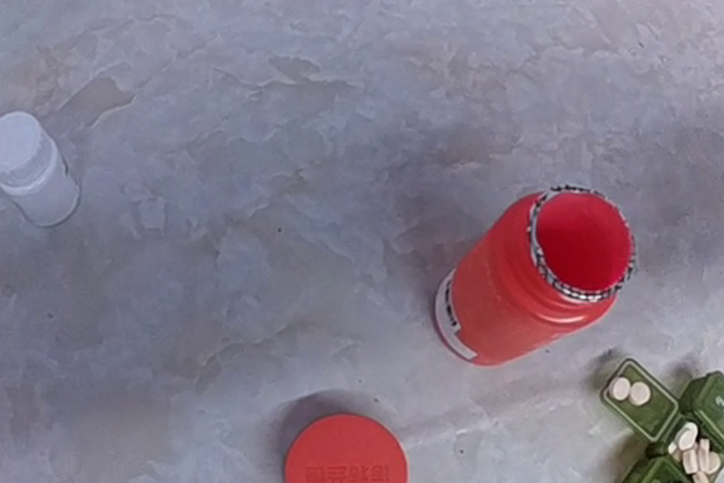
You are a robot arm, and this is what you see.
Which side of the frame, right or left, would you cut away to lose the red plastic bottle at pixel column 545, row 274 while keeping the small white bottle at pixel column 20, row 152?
Right
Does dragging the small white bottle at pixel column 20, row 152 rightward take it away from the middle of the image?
No
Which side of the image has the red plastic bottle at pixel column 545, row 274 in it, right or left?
Right
